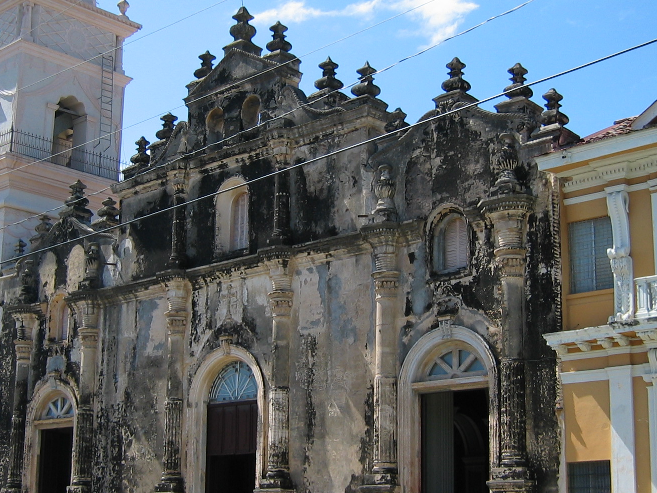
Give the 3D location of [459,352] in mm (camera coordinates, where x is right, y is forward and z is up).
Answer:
(2581, 20481, -2088)

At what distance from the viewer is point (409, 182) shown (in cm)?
2196

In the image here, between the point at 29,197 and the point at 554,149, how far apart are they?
731 inches

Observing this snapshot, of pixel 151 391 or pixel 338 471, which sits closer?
pixel 338 471

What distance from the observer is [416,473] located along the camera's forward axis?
20647mm

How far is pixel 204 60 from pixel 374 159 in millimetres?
7534

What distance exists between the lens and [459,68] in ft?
72.0

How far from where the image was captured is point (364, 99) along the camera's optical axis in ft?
76.4

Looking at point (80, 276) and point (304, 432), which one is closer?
point (304, 432)

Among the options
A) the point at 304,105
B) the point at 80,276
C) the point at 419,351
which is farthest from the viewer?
the point at 80,276

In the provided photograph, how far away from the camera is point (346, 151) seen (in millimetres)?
23284

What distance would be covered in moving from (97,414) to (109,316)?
8.51ft

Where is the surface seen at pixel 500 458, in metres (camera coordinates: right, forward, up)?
(3.13, 18.83, -3.85)

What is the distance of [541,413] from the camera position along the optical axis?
1880 cm

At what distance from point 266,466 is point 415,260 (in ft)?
18.6

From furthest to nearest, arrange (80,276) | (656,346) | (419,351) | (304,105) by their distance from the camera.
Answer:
(80,276) > (304,105) > (419,351) > (656,346)

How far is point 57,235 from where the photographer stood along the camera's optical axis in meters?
30.3

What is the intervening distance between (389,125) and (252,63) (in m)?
4.92

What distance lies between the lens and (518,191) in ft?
64.4

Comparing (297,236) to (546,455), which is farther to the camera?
(297,236)

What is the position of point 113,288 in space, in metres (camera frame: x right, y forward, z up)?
(-5.66, 27.60, -1.11)

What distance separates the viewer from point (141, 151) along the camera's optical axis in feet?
94.2

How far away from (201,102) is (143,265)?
4549 mm
